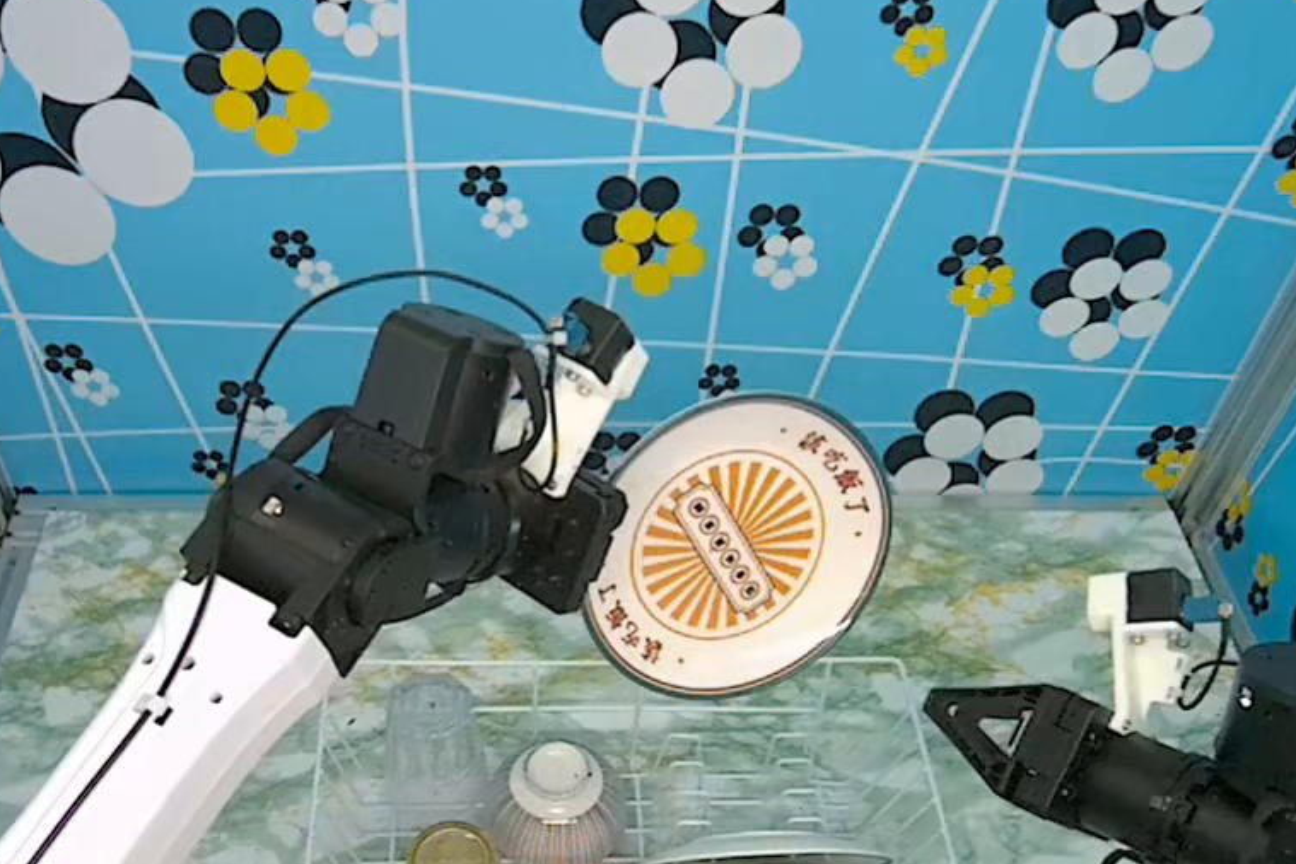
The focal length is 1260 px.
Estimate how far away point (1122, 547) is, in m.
1.192
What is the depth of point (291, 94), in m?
0.960
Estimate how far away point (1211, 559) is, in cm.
124.0
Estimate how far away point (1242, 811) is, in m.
0.601
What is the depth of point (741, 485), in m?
0.745
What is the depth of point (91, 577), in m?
1.175
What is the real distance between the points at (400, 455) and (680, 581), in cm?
28.1
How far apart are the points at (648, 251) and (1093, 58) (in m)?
0.359
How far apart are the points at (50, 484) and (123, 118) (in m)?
0.417
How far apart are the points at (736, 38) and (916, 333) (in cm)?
33.2
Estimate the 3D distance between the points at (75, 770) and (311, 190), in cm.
67.9
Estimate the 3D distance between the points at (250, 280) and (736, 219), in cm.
41.6
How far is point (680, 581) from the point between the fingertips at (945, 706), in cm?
17.2
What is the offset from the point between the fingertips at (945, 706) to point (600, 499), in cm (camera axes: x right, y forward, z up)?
-21.2, -12.2, 11.1
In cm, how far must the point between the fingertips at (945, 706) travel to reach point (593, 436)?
28.1
